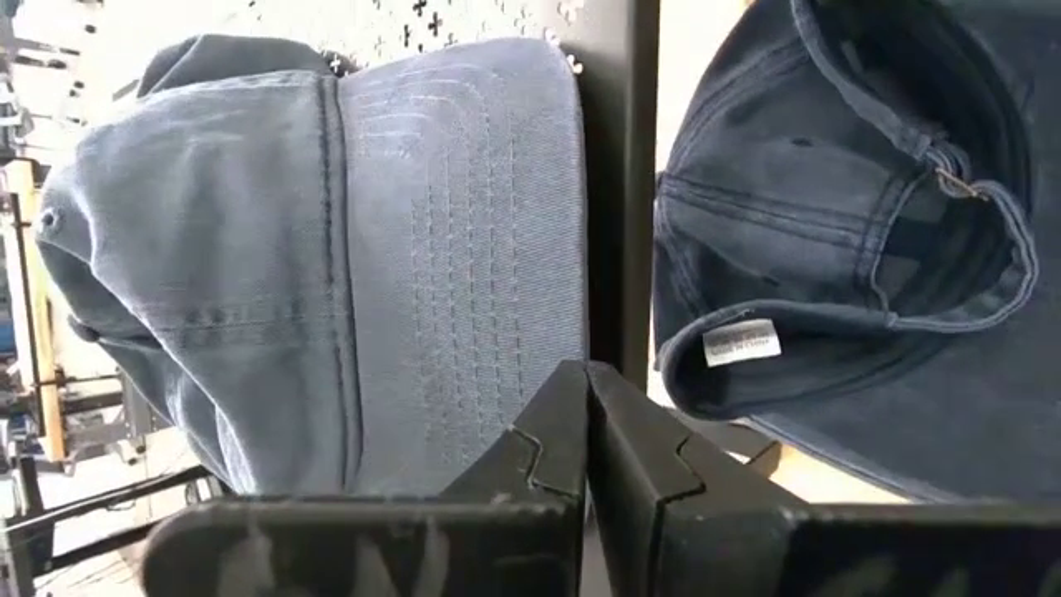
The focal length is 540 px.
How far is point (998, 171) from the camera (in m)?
0.183
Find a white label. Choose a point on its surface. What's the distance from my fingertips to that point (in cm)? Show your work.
Where the fingertips would meet: at (583, 397), depth ≈ 11.0 cm
White label: at (741, 347), depth ≈ 23.3 cm
Ahead = object depth - fingertip depth = 23.3 - 11.0 = 12.3 cm
Right of the fingertips ≈ 8.0 cm
Down from the fingertips ≈ 0.0 cm
Total distance = sqrt(ahead^2 + right^2 + down^2) = sqrt(12.3^2 + 8.0^2 + 0.0^2) = 14.7 cm
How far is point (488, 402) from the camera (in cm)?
14.7
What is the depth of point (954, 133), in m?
0.187
